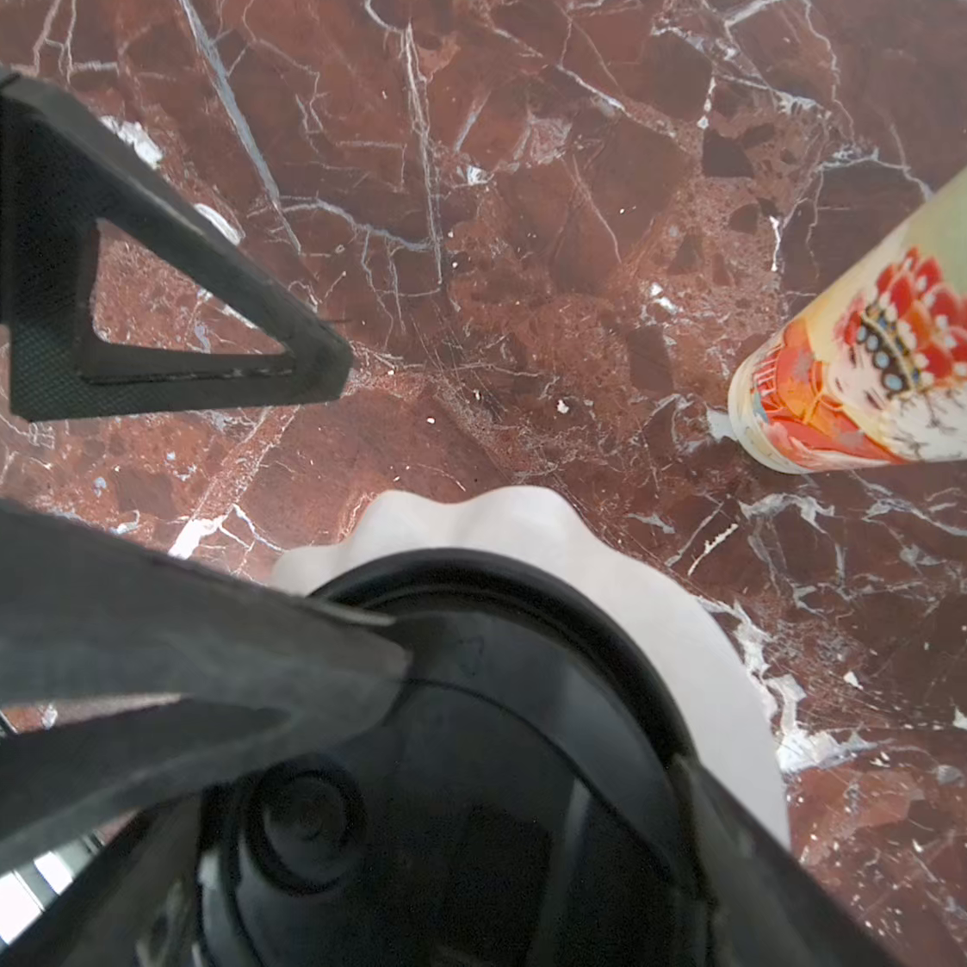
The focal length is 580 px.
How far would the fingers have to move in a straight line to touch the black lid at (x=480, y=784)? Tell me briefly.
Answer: The black lid at (x=480, y=784) is located 1.2 centimeters from the end effector's fingertips.
